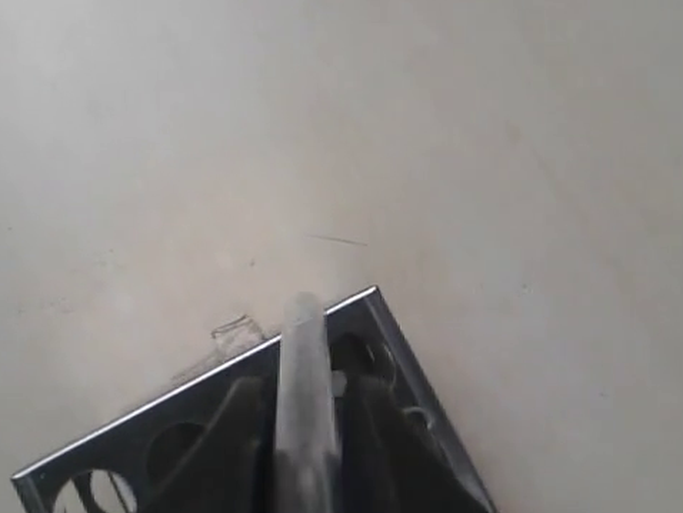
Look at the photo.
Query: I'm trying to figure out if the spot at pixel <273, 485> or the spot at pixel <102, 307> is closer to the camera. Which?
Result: The spot at pixel <273, 485>
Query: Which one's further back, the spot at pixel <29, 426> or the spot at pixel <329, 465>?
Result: The spot at pixel <29, 426>
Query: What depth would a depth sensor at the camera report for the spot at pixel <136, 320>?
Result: Approx. 10.8 inches
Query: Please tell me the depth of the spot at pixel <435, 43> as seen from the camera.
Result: Approx. 11.7 inches
